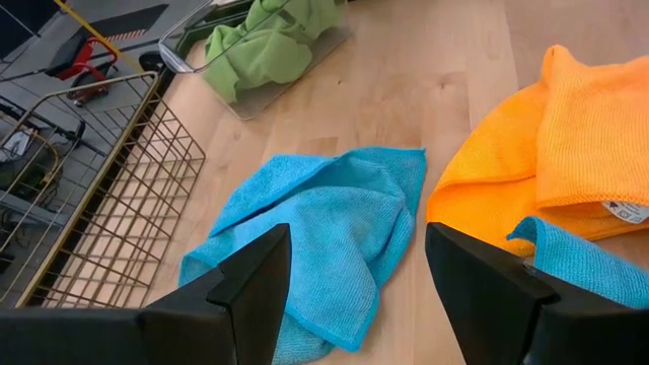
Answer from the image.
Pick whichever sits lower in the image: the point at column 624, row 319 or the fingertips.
the point at column 624, row 319
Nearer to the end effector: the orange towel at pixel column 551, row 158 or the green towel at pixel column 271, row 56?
the orange towel
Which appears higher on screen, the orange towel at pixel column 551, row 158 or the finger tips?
the orange towel at pixel column 551, row 158
